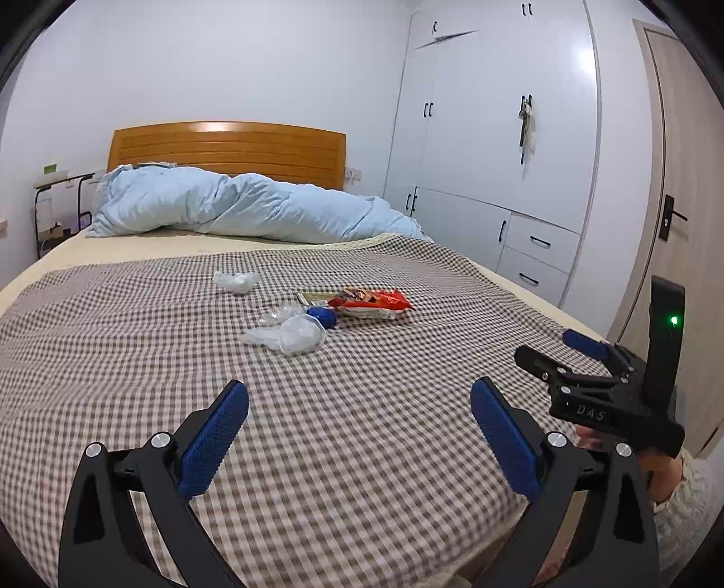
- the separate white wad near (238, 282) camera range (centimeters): 49.5
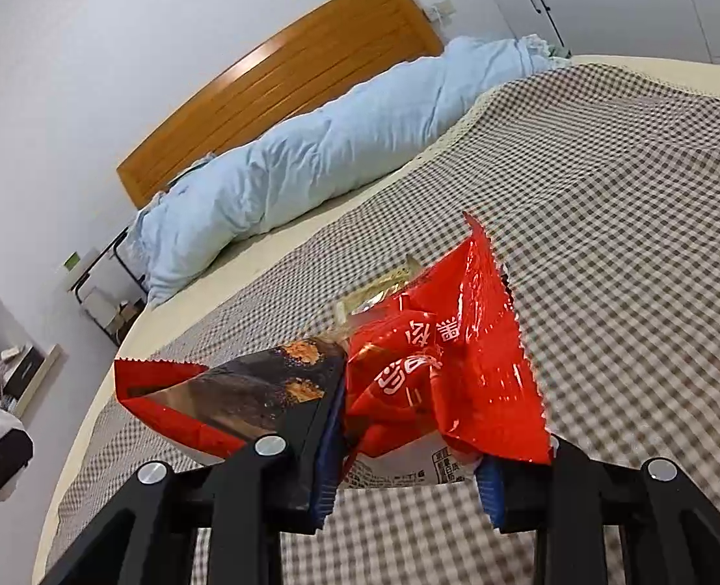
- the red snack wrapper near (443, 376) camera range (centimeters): 8.3
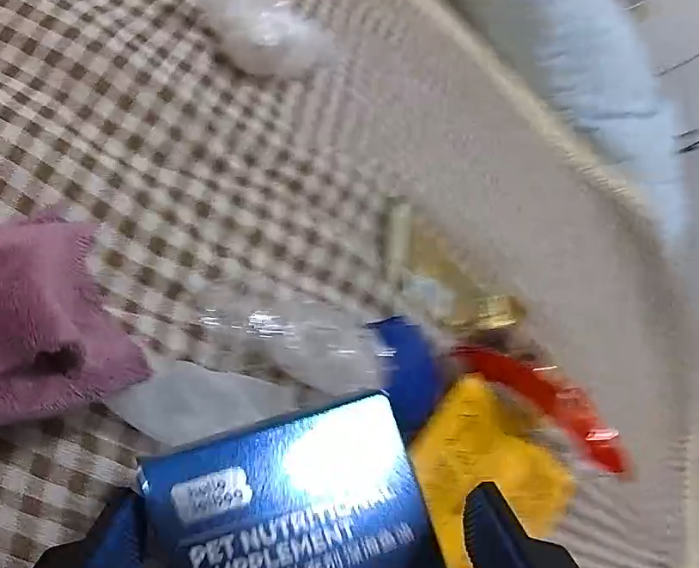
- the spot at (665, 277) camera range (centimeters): 68.9
